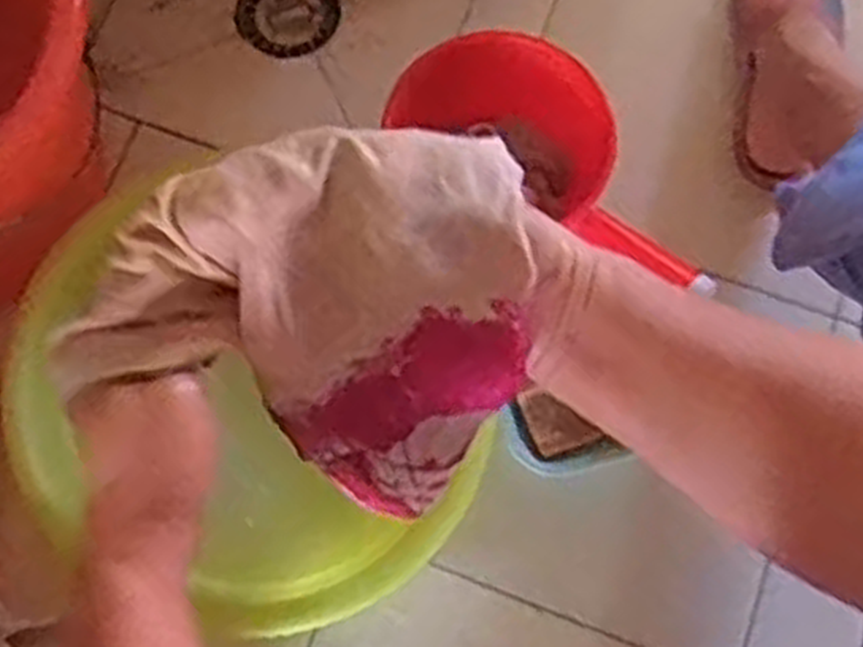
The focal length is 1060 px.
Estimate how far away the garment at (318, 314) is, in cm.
43.3
